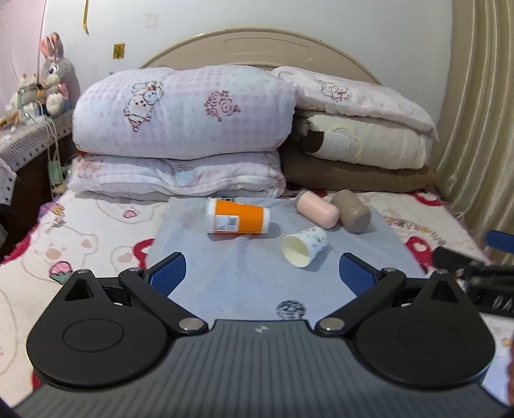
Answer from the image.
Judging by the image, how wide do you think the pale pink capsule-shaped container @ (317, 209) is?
6.0 cm

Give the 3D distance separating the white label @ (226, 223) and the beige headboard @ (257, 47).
81.6 cm

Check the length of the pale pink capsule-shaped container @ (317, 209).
11.7 cm

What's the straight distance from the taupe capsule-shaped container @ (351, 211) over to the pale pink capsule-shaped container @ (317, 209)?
8.2 cm

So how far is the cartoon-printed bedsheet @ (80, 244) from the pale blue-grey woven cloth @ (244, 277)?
39.3 cm

